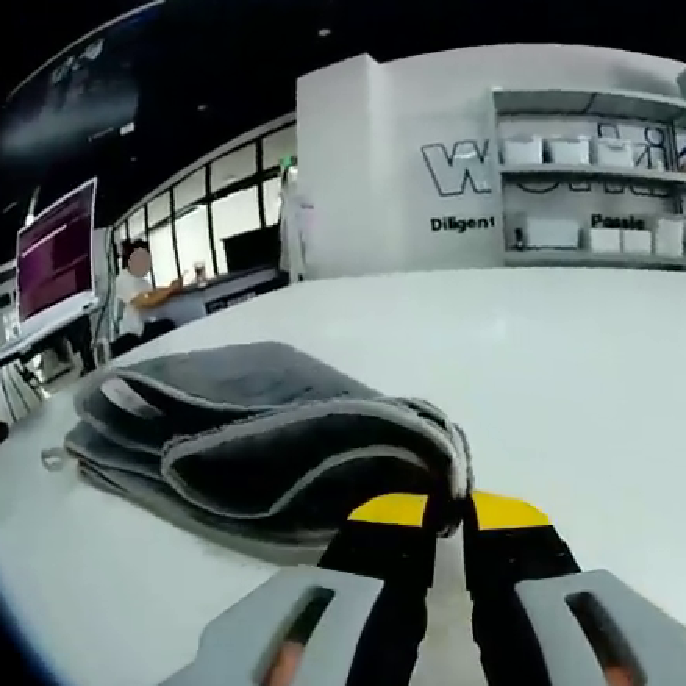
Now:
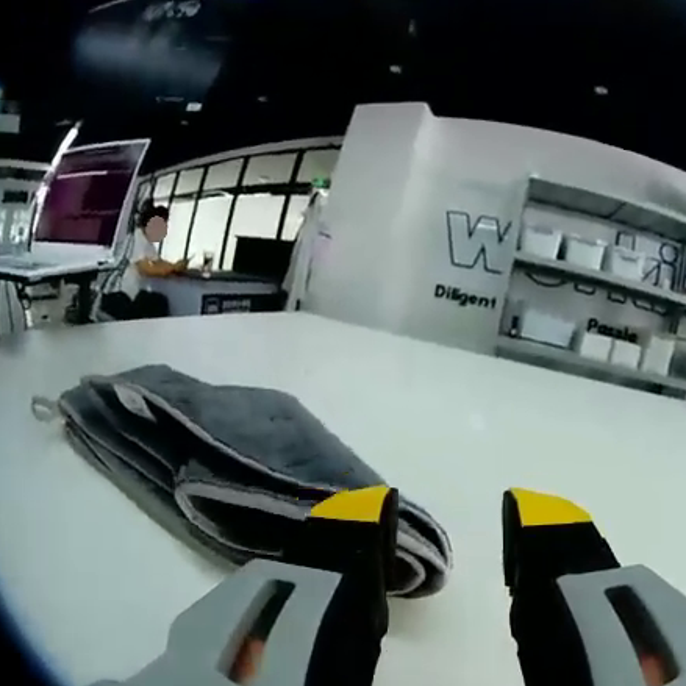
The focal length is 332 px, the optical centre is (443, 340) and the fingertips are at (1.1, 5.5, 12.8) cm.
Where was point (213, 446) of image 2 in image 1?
[188, 402]
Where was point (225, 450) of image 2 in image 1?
[200, 403]
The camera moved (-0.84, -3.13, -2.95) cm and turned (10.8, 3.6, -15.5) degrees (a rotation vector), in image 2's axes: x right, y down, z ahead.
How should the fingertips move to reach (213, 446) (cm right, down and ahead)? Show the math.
Match in image 1: (188, 402)
Lens distortion: significant, but it mostly cancels in the depth
Corrected for the turn = (188, 402) rotated by (-10.8, -3.6, 15.5) degrees = (126, 392)
Shift in x = 126 - 213 = -87 px
Pixels from centre = 126 - 443 = -317 px
Depth = (focal length * move right - pixels from centre * move ahead) / shift = (332 * (-0.84) - (-317) * (-2.95)) / (-87) = (-278.88 - 935.15) / (-87) = -1214.03 / (-87) = 14.0 cm
Right of the camera ~ -12.4 cm
Down from the camera ~ 5.6 cm
Offset = (right, down, depth) - fingertips = (-12.4, 5.6, 14.0) - (1.1, 5.5, 12.8) = (-13.5, 0.1, 1.2) cm
If I closed now, would that point be between the fingertips? no
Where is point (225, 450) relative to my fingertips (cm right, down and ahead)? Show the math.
Match in image 1: (200, 403)
Lens distortion: significant, but it mostly cancels in the depth
Corrected for the turn = (200, 403) rotated by (-10.8, -3.6, 15.5) degrees = (139, 397)
Shift in x = 139 - 225 = -86 px
Pixels from centre = 139 - 443 = -304 px
Depth = (focal length * move right - pixels from centre * move ahead) / shift = (332 * (-0.84) - (-304) * (-2.95)) / (-86) = (-278.88 - 896.8) / (-86) = -1175.68 / (-86) = 13.7 cm
Right of the camera ~ -11.2 cm
Down from the camera ~ 5.7 cm
Offset = (right, down, depth) - fingertips = (-11.2, 5.7, 13.7) - (1.1, 5.5, 12.8) = (-12.3, 0.2, 0.9) cm
If I closed now, would that point be between the fingertips? no
